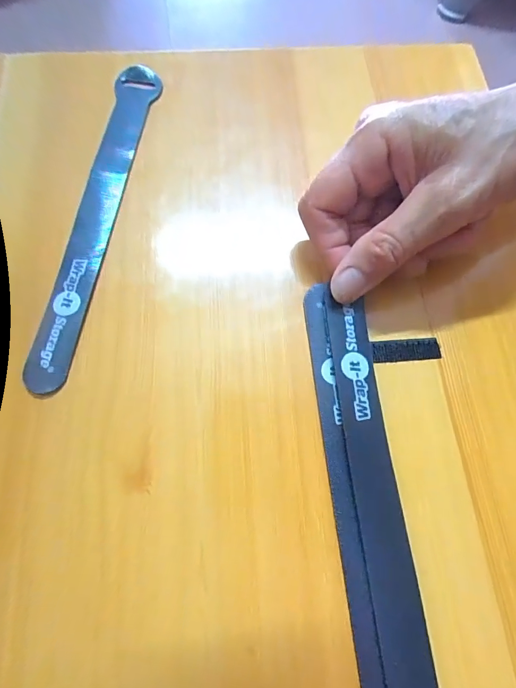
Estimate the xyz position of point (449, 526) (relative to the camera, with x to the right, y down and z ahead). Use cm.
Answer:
(7.8, 7.4, 16.1)

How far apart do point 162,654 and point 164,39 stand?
58.88 inches

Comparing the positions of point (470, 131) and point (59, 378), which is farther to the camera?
point (59, 378)

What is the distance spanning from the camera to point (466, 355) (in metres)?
0.192

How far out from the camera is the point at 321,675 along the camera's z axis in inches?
5.72

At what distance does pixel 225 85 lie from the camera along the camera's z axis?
251 mm

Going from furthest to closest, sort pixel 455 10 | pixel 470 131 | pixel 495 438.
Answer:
pixel 455 10
pixel 495 438
pixel 470 131

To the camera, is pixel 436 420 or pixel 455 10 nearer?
pixel 436 420

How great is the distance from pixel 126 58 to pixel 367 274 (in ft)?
0.682

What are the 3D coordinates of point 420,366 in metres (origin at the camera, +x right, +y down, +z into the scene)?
(0.077, 0.010, 0.188)

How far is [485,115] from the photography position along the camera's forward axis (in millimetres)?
157

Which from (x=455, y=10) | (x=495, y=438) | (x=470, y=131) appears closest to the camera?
(x=470, y=131)

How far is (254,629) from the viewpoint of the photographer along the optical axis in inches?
5.95

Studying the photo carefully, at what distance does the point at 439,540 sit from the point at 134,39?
1498 mm

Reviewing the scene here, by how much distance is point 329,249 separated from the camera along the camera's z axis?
0.611ft

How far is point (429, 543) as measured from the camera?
0.518ft

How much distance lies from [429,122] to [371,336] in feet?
0.305

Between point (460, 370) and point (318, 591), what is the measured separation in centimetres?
11.7

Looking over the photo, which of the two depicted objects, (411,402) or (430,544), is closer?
(430,544)

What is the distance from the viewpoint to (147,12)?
43.56 inches

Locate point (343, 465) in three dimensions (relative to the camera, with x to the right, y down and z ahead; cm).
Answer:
(3.6, 5.2, 17.0)

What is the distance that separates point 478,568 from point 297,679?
80mm

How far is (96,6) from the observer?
42.48 inches
